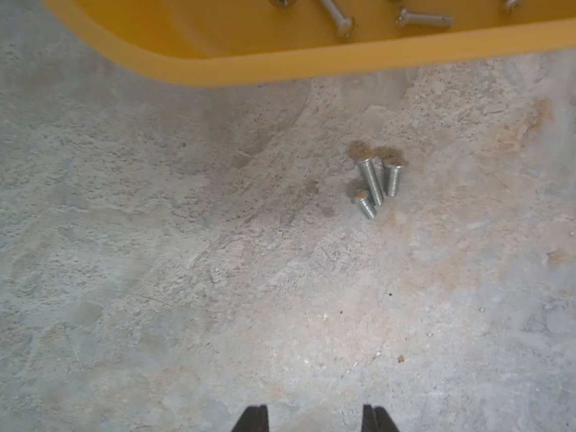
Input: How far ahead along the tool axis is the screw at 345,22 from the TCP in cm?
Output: Approx. 8.9 cm.
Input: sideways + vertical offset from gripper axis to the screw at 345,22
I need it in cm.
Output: Right by 1.0 cm, then up by 9.4 cm.
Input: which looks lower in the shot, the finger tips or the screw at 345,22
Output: The finger tips.
